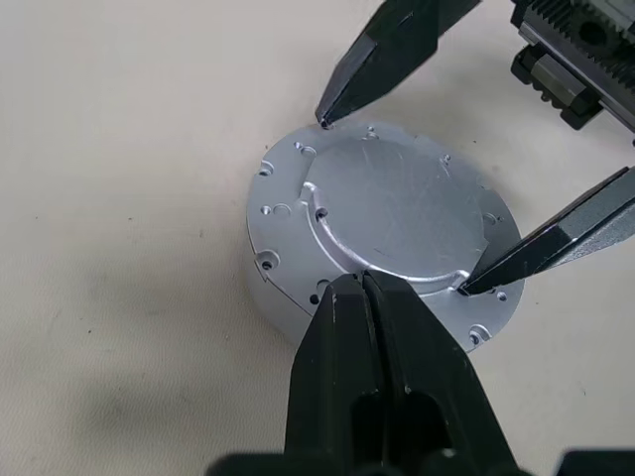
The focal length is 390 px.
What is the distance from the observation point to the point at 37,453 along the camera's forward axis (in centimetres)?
10.2

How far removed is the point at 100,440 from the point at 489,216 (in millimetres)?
142

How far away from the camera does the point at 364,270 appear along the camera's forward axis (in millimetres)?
115

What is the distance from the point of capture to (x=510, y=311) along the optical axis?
122 millimetres

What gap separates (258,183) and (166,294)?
50mm

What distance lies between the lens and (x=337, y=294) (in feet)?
0.261

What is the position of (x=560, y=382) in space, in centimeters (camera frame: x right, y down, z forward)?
(8.9, 5.2, 14.2)

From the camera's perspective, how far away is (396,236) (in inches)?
4.82

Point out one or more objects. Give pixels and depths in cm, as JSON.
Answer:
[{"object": "motor housing", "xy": [273, 298], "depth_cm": 11.6}, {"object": "lid", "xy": [387, 223], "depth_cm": 12.4}]

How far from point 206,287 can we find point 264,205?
38 mm

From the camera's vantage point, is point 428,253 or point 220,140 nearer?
point 428,253

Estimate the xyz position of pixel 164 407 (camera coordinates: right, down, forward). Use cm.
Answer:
(-4.6, 5.0, 11.6)

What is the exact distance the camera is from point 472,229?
0.433ft

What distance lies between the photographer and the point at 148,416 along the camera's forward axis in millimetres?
113

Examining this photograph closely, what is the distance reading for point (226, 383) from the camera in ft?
0.404

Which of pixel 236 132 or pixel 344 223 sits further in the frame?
pixel 236 132

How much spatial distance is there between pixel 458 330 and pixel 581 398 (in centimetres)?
6.7
